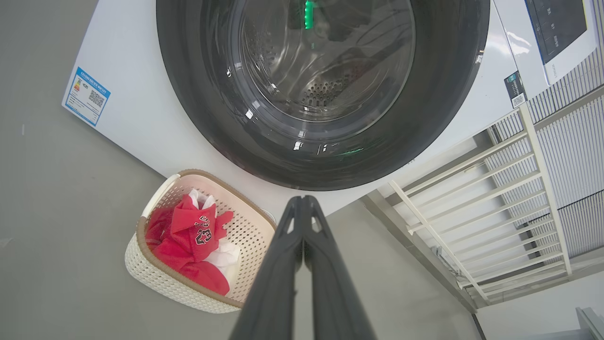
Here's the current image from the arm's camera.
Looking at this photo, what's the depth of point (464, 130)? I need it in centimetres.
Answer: Somewhere near 42.7cm.
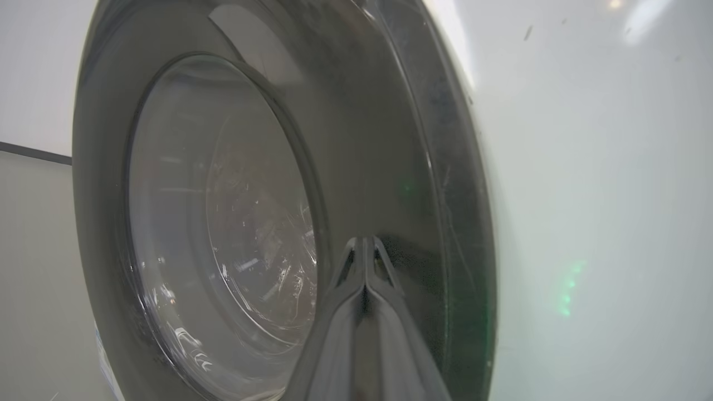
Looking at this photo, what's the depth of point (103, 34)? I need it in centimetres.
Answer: Somewhere near 19.3cm.
